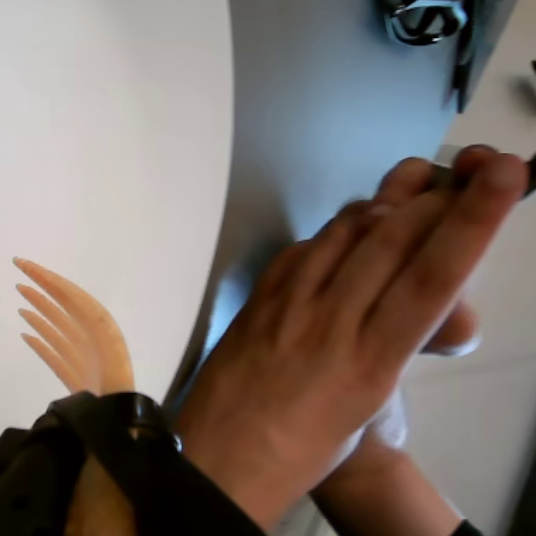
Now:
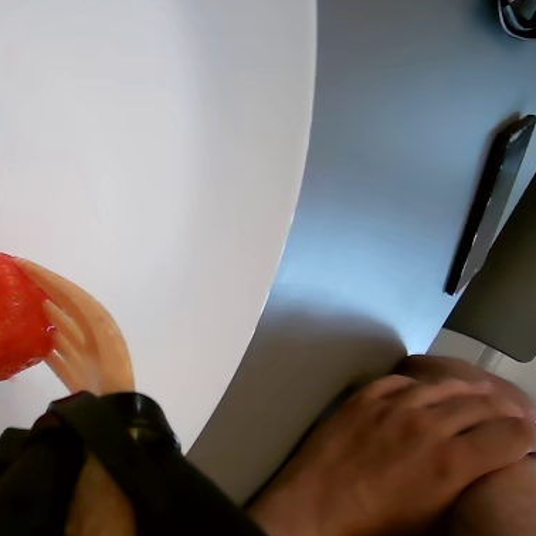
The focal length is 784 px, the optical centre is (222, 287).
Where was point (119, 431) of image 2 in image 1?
on the gripper
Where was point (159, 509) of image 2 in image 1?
on the gripper
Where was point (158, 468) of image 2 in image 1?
on the gripper
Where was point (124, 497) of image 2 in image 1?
on the gripper
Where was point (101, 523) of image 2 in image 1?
on the gripper
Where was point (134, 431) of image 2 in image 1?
on the gripper
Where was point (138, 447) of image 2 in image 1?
on the gripper
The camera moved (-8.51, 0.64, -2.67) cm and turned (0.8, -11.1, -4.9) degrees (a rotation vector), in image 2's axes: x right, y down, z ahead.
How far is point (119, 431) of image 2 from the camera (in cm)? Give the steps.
In image 1: it moves with the camera, so can't triangulate
Depth by eye ≈ 10.6 cm
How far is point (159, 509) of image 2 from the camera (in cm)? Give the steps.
In image 1: it moves with the camera, so can't triangulate
Depth by eye ≈ 9.3 cm
